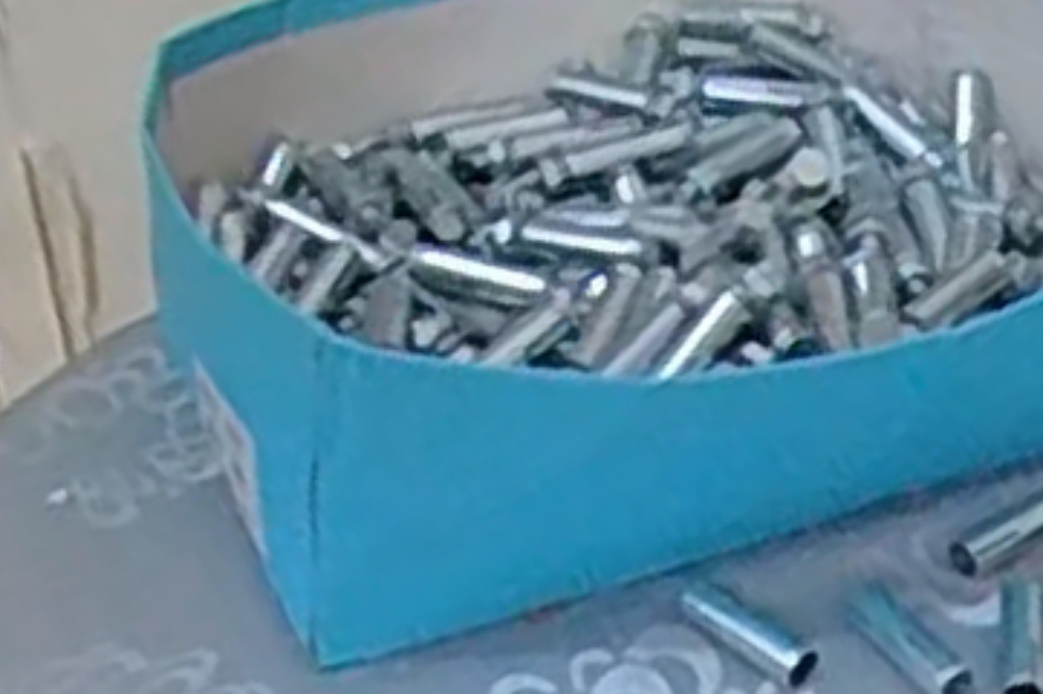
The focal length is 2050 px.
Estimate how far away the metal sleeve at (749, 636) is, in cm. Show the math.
Edge pixels: (683, 592), (811, 677)
Actual size ≈ 3.9 cm
Size in the image = √((811 − 683)² + (677 − 592)²) = 154 px
Depth = focal length × actual size ÷ size in the image = 2050 × 3.9 ÷ 154 = 51.9 cm
